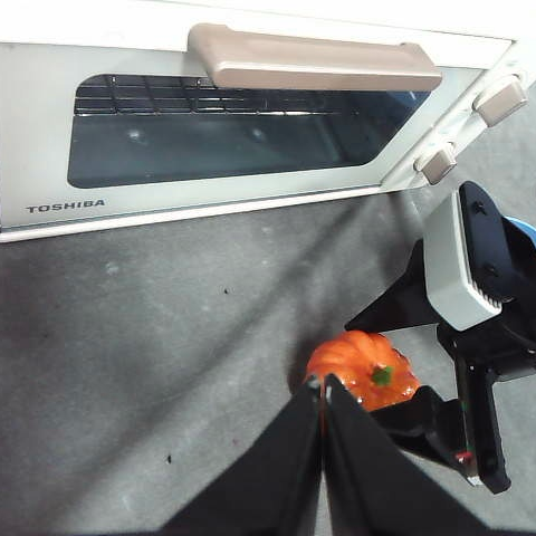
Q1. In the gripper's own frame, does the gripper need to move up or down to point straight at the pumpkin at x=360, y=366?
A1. Move down.

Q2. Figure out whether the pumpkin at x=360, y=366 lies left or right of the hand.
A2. Right, as far as I can tell.

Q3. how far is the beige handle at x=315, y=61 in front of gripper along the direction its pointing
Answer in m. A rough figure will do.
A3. That'd be 0.14 m.

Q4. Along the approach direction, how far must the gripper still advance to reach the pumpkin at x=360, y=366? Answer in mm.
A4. Approx. 178 mm.

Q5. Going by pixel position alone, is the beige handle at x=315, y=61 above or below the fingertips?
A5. The beige handle at x=315, y=61 appears above the fingertips in the photo.

